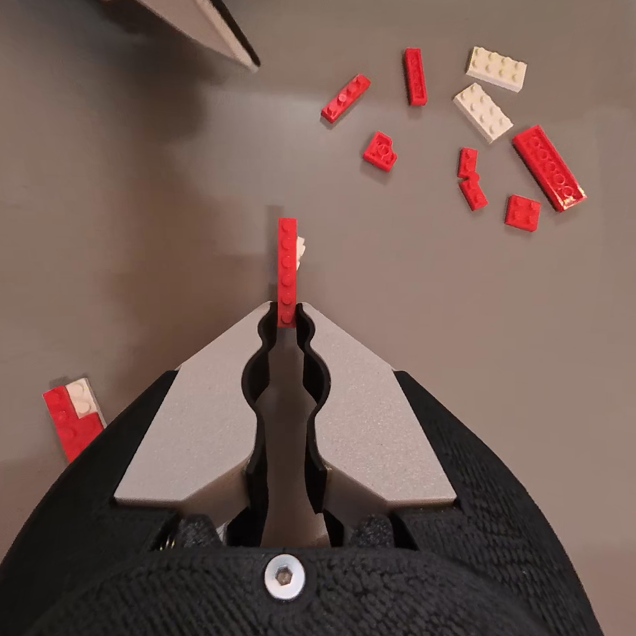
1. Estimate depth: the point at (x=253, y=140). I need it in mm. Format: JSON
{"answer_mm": 181}
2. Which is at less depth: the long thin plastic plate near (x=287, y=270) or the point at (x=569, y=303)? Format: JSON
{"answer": "long thin plastic plate near (x=287, y=270)"}
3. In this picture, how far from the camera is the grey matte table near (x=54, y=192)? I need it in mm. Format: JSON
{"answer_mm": 157}
